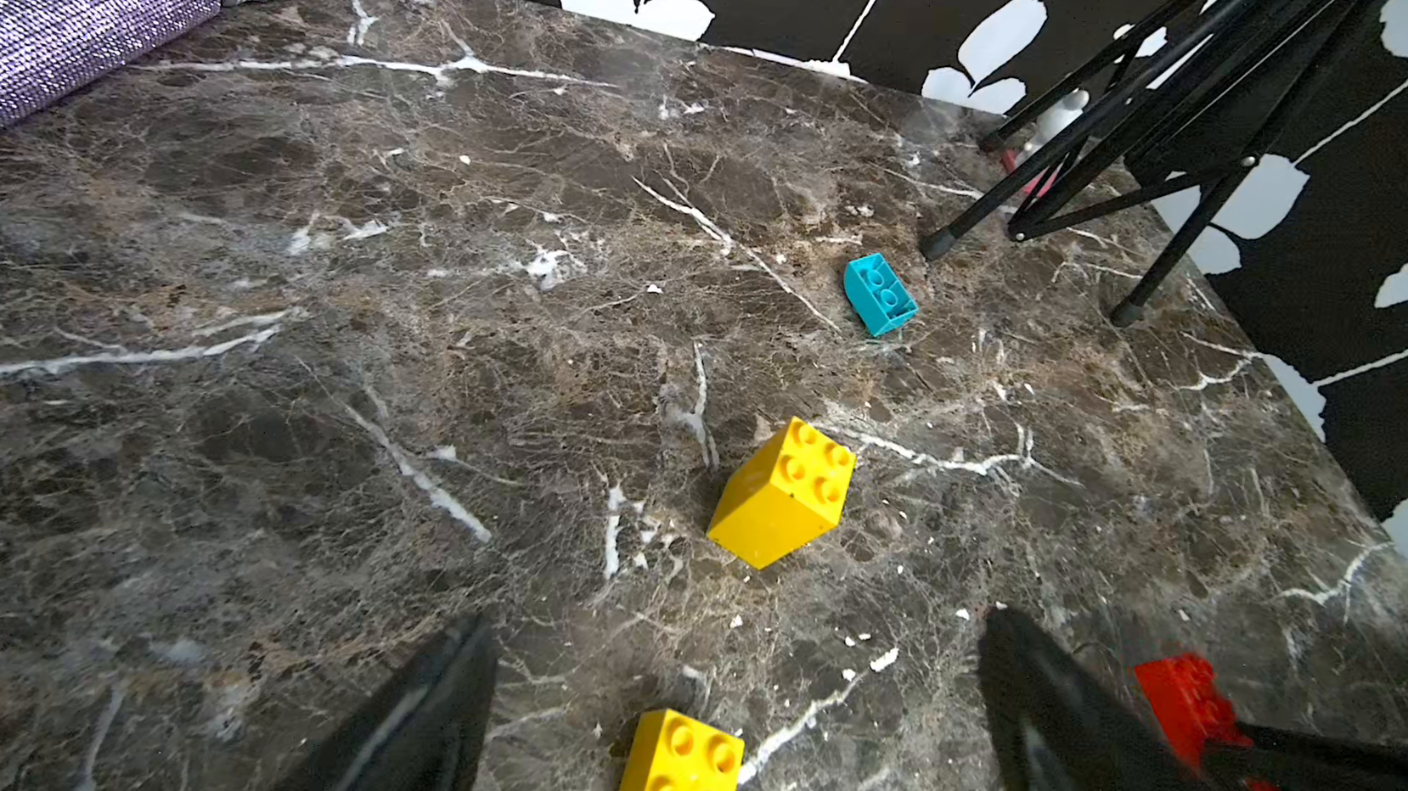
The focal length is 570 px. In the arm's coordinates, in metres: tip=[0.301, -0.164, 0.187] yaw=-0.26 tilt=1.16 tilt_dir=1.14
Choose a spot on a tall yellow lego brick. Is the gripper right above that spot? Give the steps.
Tall yellow lego brick: at (780, 507)
Going straight down, the gripper lands at: (567, 720)
Gap right in the image ≈ 0.064 m
Gap up in the image ≈ 0.065 m
Image right, in the arm's axes = (cos(yaw), sin(yaw)) = (cos(-0.26), sin(-0.26)) = (0.966, -0.257)
Image up, in the arm's axes = (-sin(yaw), cos(yaw)) = (0.257, 0.966)
Move = gap right * image right + gap up * image up = 0.064 * (0.966, -0.257) + 0.065 * (0.257, 0.966) = (0.079, 0.046) m
New position = tip + move = (0.301, -0.164) + (0.079, 0.046) = (0.380, -0.118) m
Length of the move = sqrt(0.079^2 + 0.046^2) = 0.091 m
Lined up (within 0.02 m)? 0.091 >= 0.02, so no
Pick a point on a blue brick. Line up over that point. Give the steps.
Blue brick: at (875, 292)
Going straight down, the gripper lands at: (567, 720)
Gap right in the image ≈ 0.165 m
Gap up in the image ≈ 0.230 m
Image right, in the arm's axes = (cos(yaw), sin(yaw)) = (cos(-0.26), sin(-0.26)) = (0.966, -0.257)
Image up, in the arm's axes = (-sin(yaw), cos(yaw)) = (0.257, 0.966)
Move = gap right * image right + gap up * image up = 0.165 * (0.966, -0.257) + 0.230 * (0.257, 0.966) = (0.218, 0.180) m
New position = tip + move = (0.301, -0.164) + (0.218, 0.180) = (0.519, 0.016) m
Length of the move = sqrt(0.218^2 + 0.180^2) = 0.283 m
Lined up before moving (within 0.02 m)? 0.283 >= 0.02, so no
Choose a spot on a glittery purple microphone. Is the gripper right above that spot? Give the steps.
Glittery purple microphone: at (72, 5)
Going straight down, the gripper lands at: (567, 720)
Gap right in the image ≈ -0.271 m
Gap up in the image ≈ 0.246 m
Image right, in the arm's axes = (cos(yaw), sin(yaw)) = (cos(-0.26), sin(-0.26)) = (0.966, -0.257)
Image up, in the arm's axes = (-sin(yaw), cos(yaw)) = (0.257, 0.966)
Move = gap right * image right + gap up * image up = -0.271 * (0.966, -0.257) + 0.246 * (0.257, 0.966) = (-0.199, 0.307) m
New position = tip + move = (0.301, -0.164) + (-0.199, 0.307) = (0.102, 0.143) m
Length of the move = sqrt((-0.199)^2 + 0.307^2) = 0.366 m
Lined up (within 0.02 m)? 0.366 >= 0.02, so no
